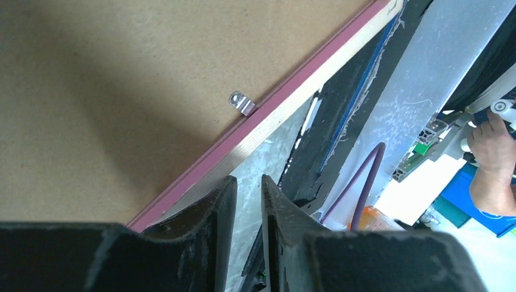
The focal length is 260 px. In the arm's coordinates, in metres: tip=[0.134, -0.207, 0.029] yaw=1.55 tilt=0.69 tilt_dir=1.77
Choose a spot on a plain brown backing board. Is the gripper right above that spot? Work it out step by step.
Plain brown backing board: at (124, 70)
Spot straight below the gripper: (229, 161)
Offset right in the image ≈ -0.041 m
Offset up in the image ≈ 0.072 m
Image right, in the arm's axes = (cos(yaw), sin(yaw)) = (cos(1.55), sin(1.55)) = (0.021, 1.000)
Image up, in the arm's axes = (-sin(yaw), cos(yaw)) = (-1.000, 0.021)
Move = offset right * image right + offset up * image up = -0.041 * (0.021, 1.000) + 0.072 * (-1.000, 0.021) = (-0.073, -0.039) m
New position = tip + move = (0.134, -0.207) + (-0.073, -0.039) = (0.061, -0.246) m
Distance to move = sqrt((-0.073)^2 + (-0.039)^2) = 0.083 m
Lined up (within 0.02 m)? 0.083 >= 0.02, so no
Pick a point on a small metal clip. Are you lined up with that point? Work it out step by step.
Small metal clip: at (241, 101)
Spot straight below the gripper: (229, 161)
Offset right in the image ≈ 0.007 m
Offset up in the image ≈ 0.040 m
Image right, in the arm's axes = (cos(yaw), sin(yaw)) = (cos(1.55), sin(1.55)) = (0.021, 1.000)
Image up, in the arm's axes = (-sin(yaw), cos(yaw)) = (-1.000, 0.021)
Move = offset right * image right + offset up * image up = 0.007 * (0.021, 1.000) + 0.040 * (-1.000, 0.021) = (-0.040, 0.008) m
New position = tip + move = (0.134, -0.207) + (-0.040, 0.008) = (0.094, -0.199) m
Distance to move = sqrt((-0.040)^2 + 0.008^2) = 0.041 m
Lined up (within 0.02 m)? 0.041 >= 0.02, so no
